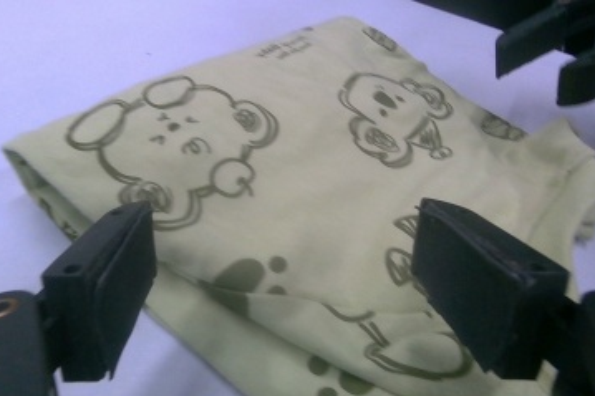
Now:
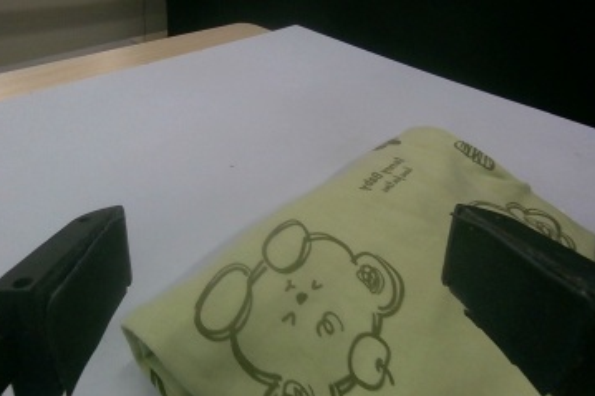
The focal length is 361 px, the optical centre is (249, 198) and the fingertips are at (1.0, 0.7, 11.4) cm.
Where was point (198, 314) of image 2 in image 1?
[70, 132]
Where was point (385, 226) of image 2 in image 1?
[272, 83]
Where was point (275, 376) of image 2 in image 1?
[136, 179]
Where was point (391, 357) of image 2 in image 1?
[255, 177]
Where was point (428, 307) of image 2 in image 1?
[298, 144]
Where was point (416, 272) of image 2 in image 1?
[293, 118]
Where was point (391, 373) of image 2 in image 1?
[252, 188]
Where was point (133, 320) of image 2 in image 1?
[15, 141]
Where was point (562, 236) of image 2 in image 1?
[443, 103]
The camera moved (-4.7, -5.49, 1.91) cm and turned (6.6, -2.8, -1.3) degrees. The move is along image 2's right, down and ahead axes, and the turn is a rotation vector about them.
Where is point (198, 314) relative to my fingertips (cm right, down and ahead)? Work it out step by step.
In image 1: (70, 132)
Lens distortion: small
With the camera's turn undone = (70, 132) rotated by (-6.6, 2.8, 1.3) degrees = (95, 172)
Disparity in y = 172 - 314 = -142 px
Pixels from centre = 172 - 198 = -26 px
Depth = (focal length · move down - pixels from centre · move ahead) / disparity = (361 · (-5.49) - (-26) · 1.91) / (-142) = (-1981.89 - (-49.66)) / (-142) = -1932.23 / (-142) = 13.6 cm
Right of the camera = (x - centre x) · depth / focal length = (198 - 249) · 13.6 / 361 = -1.9 cm
Down from the camera = (y - centre y) · depth / focal length = (314 - 198) · 13.6 / 361 = 4.4 cm
From the fingertips = (right, down, depth) - fingertips = (-1.9, 4.4, 13.6) - (1.0, 0.7, 11.4) = (-2.9, 3.7, 2.2) cm
Is that point where the fingertips would close? no
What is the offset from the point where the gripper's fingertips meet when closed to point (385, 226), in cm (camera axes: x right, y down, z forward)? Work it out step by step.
In image 1: (272, 83)
Lens distortion: small
With the camera's turn undone = (272, 83) rotated by (-6.6, 2.8, 1.3) degrees = (291, 128)
Disparity in y = 128 - 226 = -98 px
Pixels from centre = 128 - 198 = -70 px
Depth = (focal length · move down - pixels from centre · move ahead) / disparity = (361 · (-5.49) - (-70) · 1.91) / (-98) = (-1981.89 - (-133.7)) / (-98) = -1848.19 / (-98) = 18.9 cm
Right of the camera = (x - centre x) · depth / focal length = (385 - 249) · 18.9 / 361 = 7.1 cm
Down from the camera = (y - centre y) · depth / focal length = (226 - 198) · 18.9 / 361 = 1.5 cm
From the fingertips = (right, down, depth) - fingertips = (7.1, 1.5, 18.9) - (1.0, 0.7, 11.4) = (6.1, 0.8, 7.5) cm
Is that point where the fingertips would close? no
